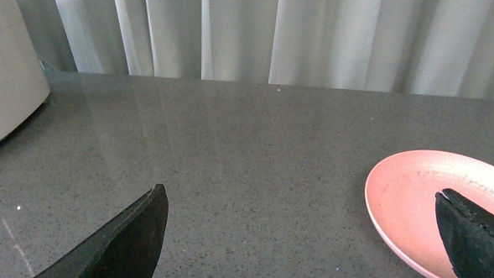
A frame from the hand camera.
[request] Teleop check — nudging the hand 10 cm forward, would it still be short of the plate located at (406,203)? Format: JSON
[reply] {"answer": true}
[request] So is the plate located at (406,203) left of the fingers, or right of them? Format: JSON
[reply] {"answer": "right"}
